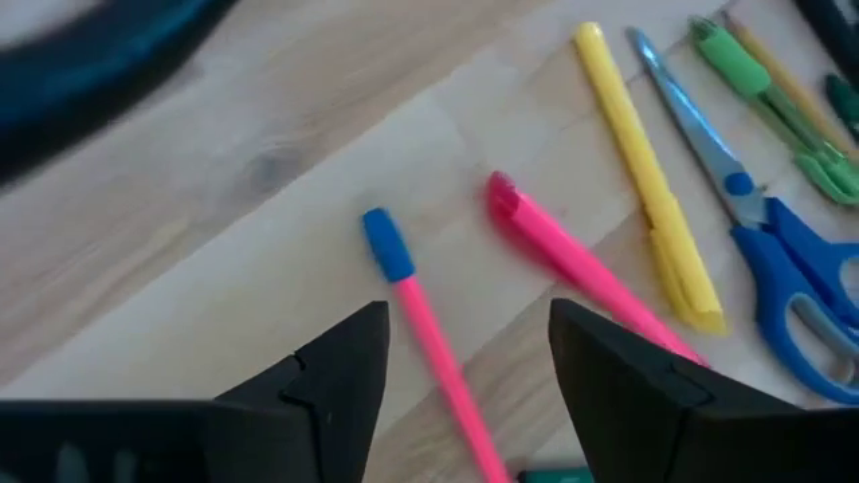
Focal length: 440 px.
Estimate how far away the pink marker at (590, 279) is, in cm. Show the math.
Actual size: about 1.3 cm
Opposite edges: (580, 291), (603, 265)
Apparent size = sqrt((603 - 580)^2 + (291 - 265)^2) = 35 px
Depth = focal length * actual size / apparent size = 440 * 1.3 / 35 = 16.3 cm
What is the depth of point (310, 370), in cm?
6.9
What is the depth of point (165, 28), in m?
0.136
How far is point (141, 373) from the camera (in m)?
0.133
